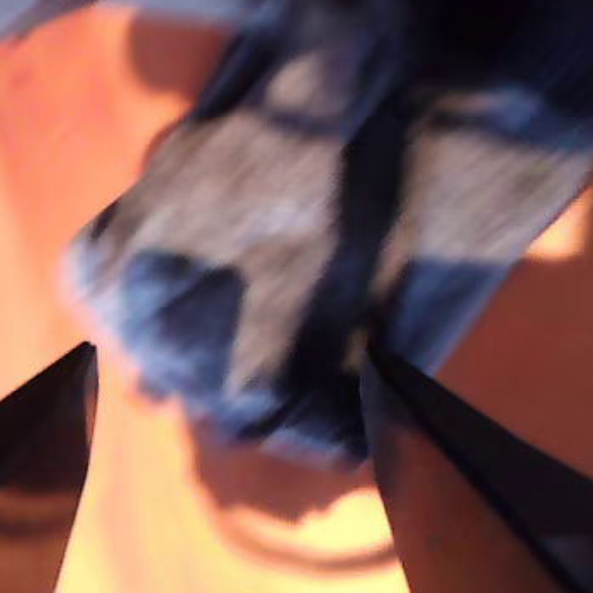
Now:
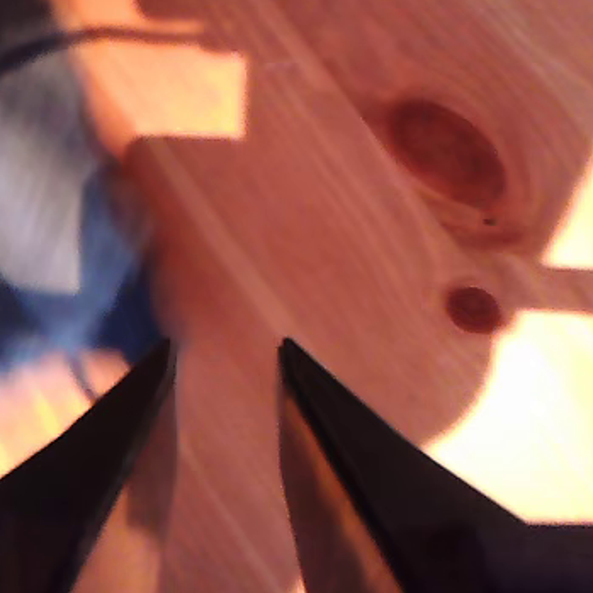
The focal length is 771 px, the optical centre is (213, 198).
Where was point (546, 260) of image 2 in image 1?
out of view
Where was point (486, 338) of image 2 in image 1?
out of view
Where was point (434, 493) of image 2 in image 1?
on the gripper
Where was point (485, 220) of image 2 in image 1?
out of view
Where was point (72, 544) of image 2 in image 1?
on the gripper
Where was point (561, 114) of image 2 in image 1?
out of view
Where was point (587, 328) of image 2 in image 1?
out of view
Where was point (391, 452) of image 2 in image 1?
on the gripper
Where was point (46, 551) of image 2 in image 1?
on the gripper
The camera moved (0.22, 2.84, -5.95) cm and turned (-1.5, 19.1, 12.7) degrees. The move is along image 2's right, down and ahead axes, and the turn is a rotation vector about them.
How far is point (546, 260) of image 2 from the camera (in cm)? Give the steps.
Match in image 1: out of view, so can't triangulate
Estimated depth ≈ 19.6 cm
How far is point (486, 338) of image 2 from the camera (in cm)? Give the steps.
Match in image 1: out of view, so can't triangulate
Estimated depth ≈ 20.0 cm
